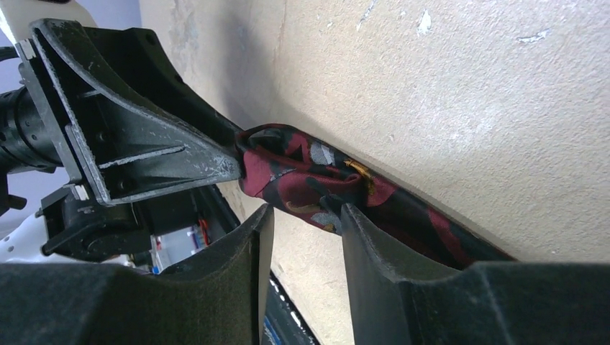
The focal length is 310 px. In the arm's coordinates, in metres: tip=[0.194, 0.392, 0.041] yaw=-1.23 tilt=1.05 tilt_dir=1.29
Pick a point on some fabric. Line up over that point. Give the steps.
Fabric: pixel (306, 177)
Going straight down, the gripper lands at: (320, 205)
Offset right in the picture ≈ -0.008 m
Offset up in the picture ≈ 0.012 m
Picture right, in the arm's axes = (cos(yaw), sin(yaw)) = (cos(-1.23), sin(-1.23)) = (0.334, -0.942)
Picture up, in the arm's axes = (-sin(yaw), cos(yaw)) = (0.942, 0.334)
Move = offset right × picture right + offset up × picture up = -0.008 × (0.334, -0.942) + 0.012 × (0.942, 0.334) = (0.009, 0.012) m
New position = tip + move = (0.194, 0.392) + (0.009, 0.012) = (0.203, 0.404) m
Length of the move = √(0.009² + 0.012²) = 0.015 m
Lined up before the move (within 0.02 m)? 0.015 < 0.02, so yes
